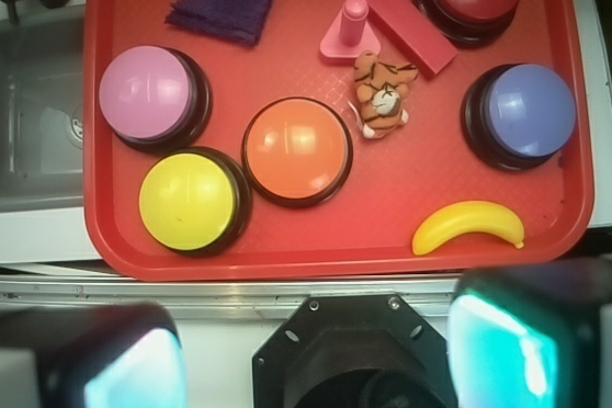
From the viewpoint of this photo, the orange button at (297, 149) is 0.260 m away.
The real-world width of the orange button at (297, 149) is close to 0.079 m.
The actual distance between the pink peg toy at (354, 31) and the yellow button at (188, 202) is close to 0.172 m.
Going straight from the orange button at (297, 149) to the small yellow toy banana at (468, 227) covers 0.141 m.
